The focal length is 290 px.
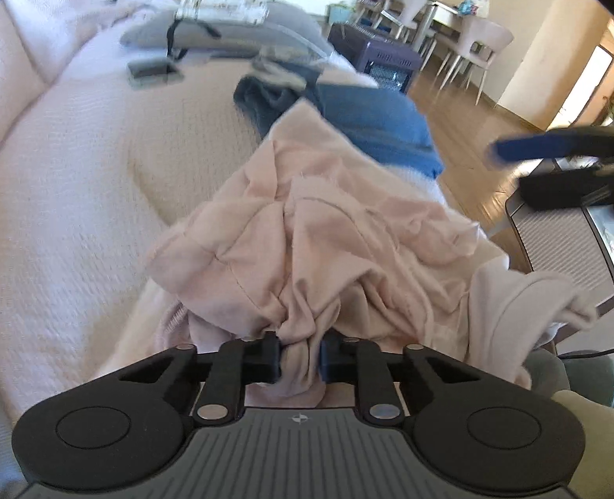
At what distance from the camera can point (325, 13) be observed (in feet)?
8.470

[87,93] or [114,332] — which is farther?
[87,93]

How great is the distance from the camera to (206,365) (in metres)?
0.088

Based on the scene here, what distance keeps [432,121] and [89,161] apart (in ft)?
6.174

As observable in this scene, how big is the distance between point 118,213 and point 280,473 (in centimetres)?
24.9

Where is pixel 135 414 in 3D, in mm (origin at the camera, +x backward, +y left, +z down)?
(-53, 41, 40)

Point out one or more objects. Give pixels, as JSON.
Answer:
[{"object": "pink garment", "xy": [327, 246]}, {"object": "cream garment", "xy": [503, 309]}]

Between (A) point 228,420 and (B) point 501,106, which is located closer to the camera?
(A) point 228,420

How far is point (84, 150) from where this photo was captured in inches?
9.66

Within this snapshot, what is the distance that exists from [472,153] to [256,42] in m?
1.570

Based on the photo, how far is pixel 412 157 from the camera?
1.153 feet

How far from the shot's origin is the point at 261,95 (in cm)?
28.9

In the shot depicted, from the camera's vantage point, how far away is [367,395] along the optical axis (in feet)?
0.227

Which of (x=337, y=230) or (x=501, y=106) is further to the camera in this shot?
(x=501, y=106)

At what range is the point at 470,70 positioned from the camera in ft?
7.883

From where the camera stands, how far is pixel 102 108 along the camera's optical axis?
0.926 ft

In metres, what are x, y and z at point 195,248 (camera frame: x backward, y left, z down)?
(-0.143, 0.057, -0.001)

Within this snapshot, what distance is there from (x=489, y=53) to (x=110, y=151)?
3106mm
